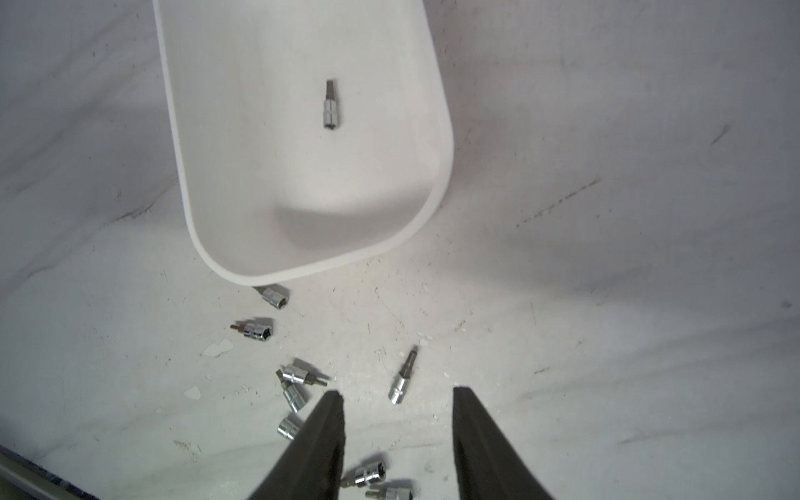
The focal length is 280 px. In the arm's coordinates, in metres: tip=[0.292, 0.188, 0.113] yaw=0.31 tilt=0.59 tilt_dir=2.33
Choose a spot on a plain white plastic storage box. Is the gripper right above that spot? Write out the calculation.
Plain white plastic storage box: pixel (304, 198)
Going straight down, the gripper lands at: (439, 331)
Offset right in the picture ≈ -0.104 m
Offset up in the picture ≈ 0.091 m
Picture right, in the arm's axes = (cos(yaw), sin(yaw)) = (cos(0.31), sin(0.31)) = (0.952, 0.305)
Picture up, in the arm's axes = (-sin(yaw), cos(yaw)) = (-0.305, 0.952)
Move = offset right × picture right + offset up × picture up = -0.104 × (0.952, 0.305) + 0.091 × (-0.305, 0.952) = (-0.127, 0.055) m
Target = tip + move = (0.292, 0.188) + (-0.127, 0.055) = (0.165, 0.243) m
Distance to move = √((-0.127)² + 0.055²) = 0.138 m
Lined up (within 0.02 m)? 0.138 ≥ 0.02, so no
